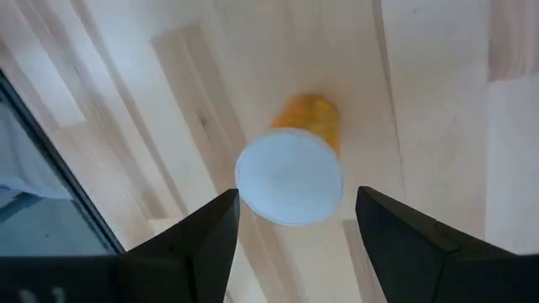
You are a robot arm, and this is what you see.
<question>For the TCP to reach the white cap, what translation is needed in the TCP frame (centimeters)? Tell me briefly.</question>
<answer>Looks like 0.4 cm left, 0.9 cm up and 0.4 cm forward.</answer>
